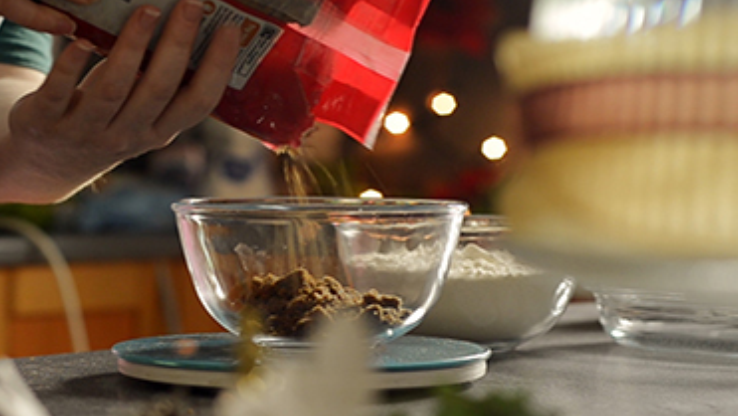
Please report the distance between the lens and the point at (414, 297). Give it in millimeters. 1100 mm, roughly.
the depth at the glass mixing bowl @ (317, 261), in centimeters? Approximately 109.4 cm.
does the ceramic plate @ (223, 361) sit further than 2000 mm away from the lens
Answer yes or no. No.
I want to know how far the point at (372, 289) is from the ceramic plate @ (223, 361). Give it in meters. About 0.130 m, straight-line.
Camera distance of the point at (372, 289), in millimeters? 1094 mm or so.
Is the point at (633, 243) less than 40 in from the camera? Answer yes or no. Yes.
